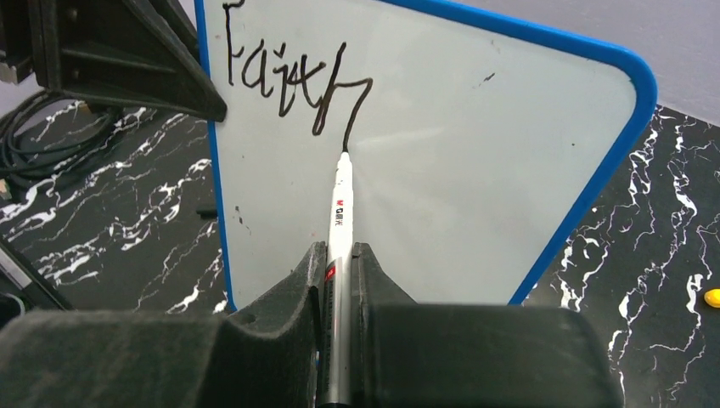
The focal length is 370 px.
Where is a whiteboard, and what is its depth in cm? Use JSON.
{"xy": [496, 123], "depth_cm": 15.6}
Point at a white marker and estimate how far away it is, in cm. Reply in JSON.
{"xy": [340, 206], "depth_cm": 15.9}
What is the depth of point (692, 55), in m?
0.505
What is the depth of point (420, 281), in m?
0.227
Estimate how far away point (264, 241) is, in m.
0.272
